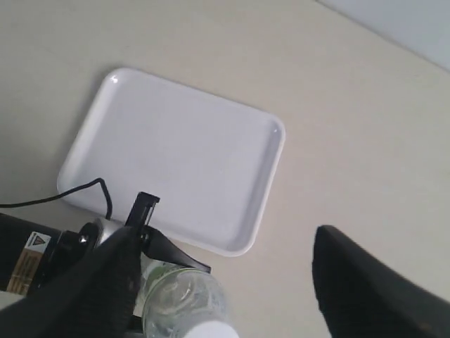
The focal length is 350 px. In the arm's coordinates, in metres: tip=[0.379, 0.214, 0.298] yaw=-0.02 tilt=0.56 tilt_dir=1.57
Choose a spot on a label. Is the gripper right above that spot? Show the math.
Label: pixel (27, 264)
Where the gripper would land: (222, 234)
Gap right in the image ≈ -0.152 m
Gap up in the image ≈ -0.021 m
Image right, in the arm's axes = (cos(yaw), sin(yaw)) = (cos(-0.02), sin(-0.02)) = (1.000, -0.020)
Image up, in the arm's axes = (-sin(yaw), cos(yaw)) = (0.020, 1.000)
Move = gap right × image right + gap up × image up = -0.152 × (1.000, -0.020) + (-0.021) × (0.020, 1.000) = (-0.152, -0.018) m
Goal = tip + move = (0.379, 0.214) + (-0.152, -0.018) = (0.227, 0.196) m
Length of the move = √((-0.152)² + (-0.018)²) = 0.153 m
Lined up (within 0.02 m)? 0.153 ≥ 0.02, so no
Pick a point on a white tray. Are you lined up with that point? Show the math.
White tray: pixel (176, 142)
Where the gripper would land: (222, 234)
Gap right in the image ≈ -0.063 m
Gap up in the image ≈ 0.119 m
Image right, in the arm's axes = (cos(yaw), sin(yaw)) = (cos(-0.02), sin(-0.02)) = (1.000, -0.020)
Image up, in the arm's axes = (-sin(yaw), cos(yaw)) = (0.020, 1.000)
Move = gap right × image right + gap up × image up = -0.063 × (1.000, -0.020) + 0.119 × (0.020, 1.000) = (-0.061, 0.120) m
Goal = tip + move = (0.379, 0.214) + (-0.061, 0.120) = (0.318, 0.334) m
Length of the move = √((-0.061)² + 0.120²) = 0.135 m
Lined up (within 0.02 m)? 0.135 ≥ 0.02, so no
